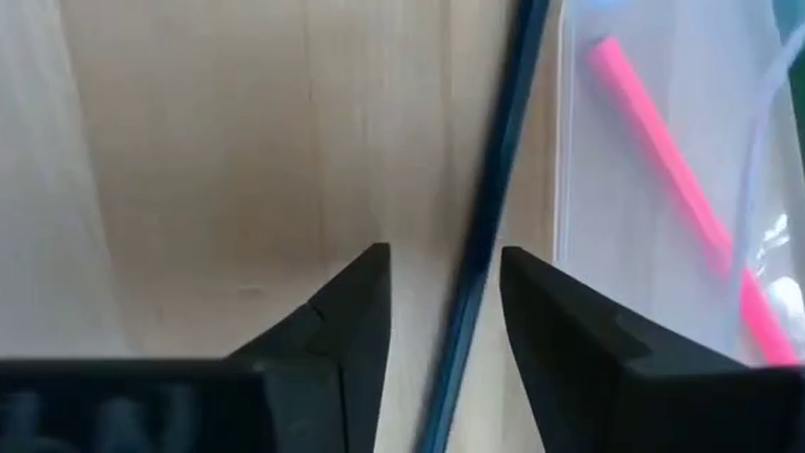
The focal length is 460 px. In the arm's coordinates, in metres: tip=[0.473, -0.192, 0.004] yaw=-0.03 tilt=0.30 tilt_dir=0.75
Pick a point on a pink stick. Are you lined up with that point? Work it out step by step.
Pink stick: at (678, 192)
Where the gripper would land: (430, 268)
Gap right in the picture ≈ 0.073 m
Gap up in the picture ≈ 0.017 m
Picture right, in the arm's axes = (cos(yaw), sin(yaw)) = (cos(-0.03), sin(-0.03)) = (1.000, -0.030)
Picture up, in the arm's axes = (-sin(yaw), cos(yaw)) = (0.030, 1.000)
Move = gap right * picture right + gap up * picture up = 0.073 * (1.000, -0.030) + 0.017 * (0.030, 1.000) = (0.074, 0.015) m
New position = tip + move = (0.473, -0.192) + (0.074, 0.015) = (0.547, -0.177) m
Distance to move = sqrt(0.074^2 + 0.015^2) = 0.076 m
Lined up (within 0.02 m)? 0.076 >= 0.02, so no
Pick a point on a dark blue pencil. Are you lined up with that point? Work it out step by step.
Dark blue pencil: at (488, 213)
Where the gripper would land: (430, 268)
Gap right in the picture ≈ 0.015 m
Gap up in the picture ≈ 0.013 m
Picture right, in the arm's axes = (cos(yaw), sin(yaw)) = (cos(-0.03), sin(-0.03)) = (1.000, -0.030)
Picture up, in the arm's axes = (-sin(yaw), cos(yaw)) = (0.030, 1.000)
Move = gap right * picture right + gap up * picture up = 0.015 * (1.000, -0.030) + 0.013 * (0.030, 1.000) = (0.015, 0.013) m
New position = tip + move = (0.473, -0.192) + (0.015, 0.013) = (0.488, -0.179) m
Distance to move = sqrt(0.015^2 + 0.013^2) = 0.01985 m
Lined up (within 0.02 m)? 0.01985 < 0.02, so yes
